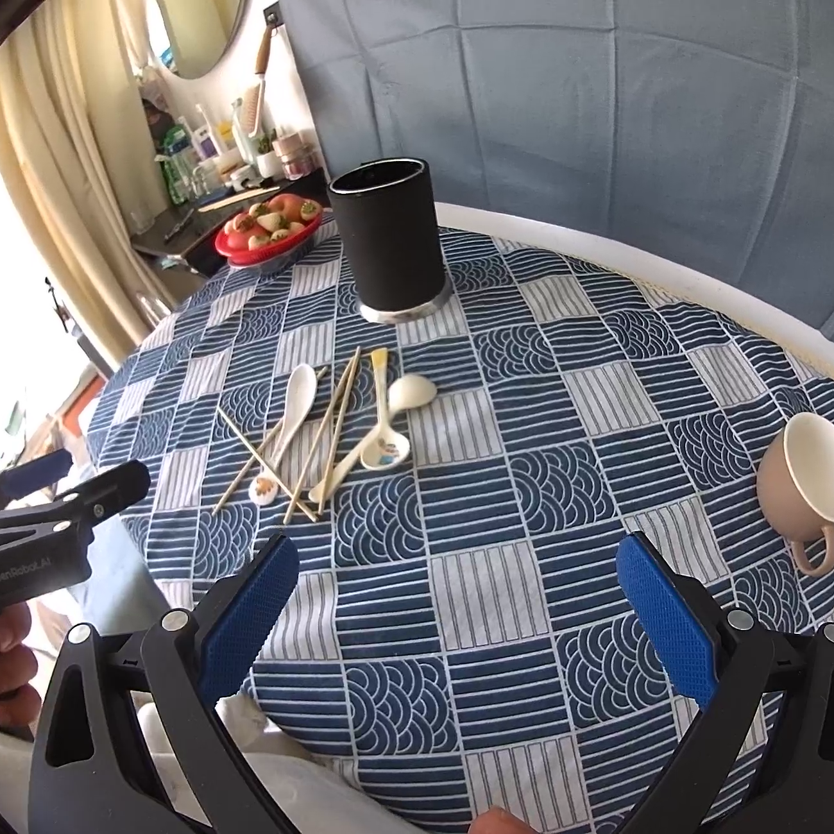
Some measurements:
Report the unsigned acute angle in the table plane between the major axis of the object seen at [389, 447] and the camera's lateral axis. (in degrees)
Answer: 90
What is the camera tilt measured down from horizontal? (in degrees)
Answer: 53
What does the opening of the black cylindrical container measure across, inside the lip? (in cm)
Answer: 9.6
